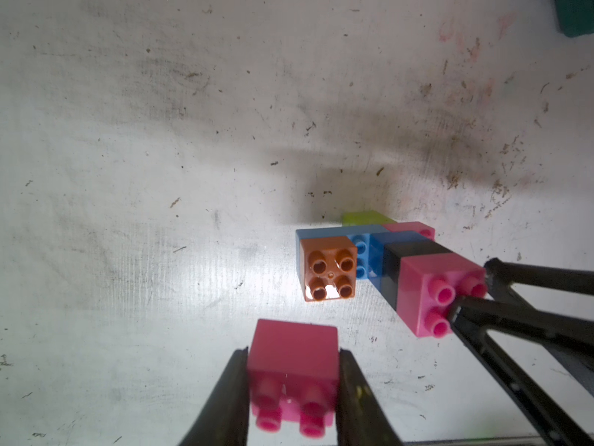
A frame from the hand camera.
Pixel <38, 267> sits 19.4 cm from the camera.
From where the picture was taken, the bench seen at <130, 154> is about 18.5 cm away.
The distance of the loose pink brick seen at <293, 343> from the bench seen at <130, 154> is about 17.9 cm.
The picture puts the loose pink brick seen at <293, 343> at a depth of 9.5 cm.
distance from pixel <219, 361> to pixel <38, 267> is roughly 16.8 cm
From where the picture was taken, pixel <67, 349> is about 21.4 cm away.
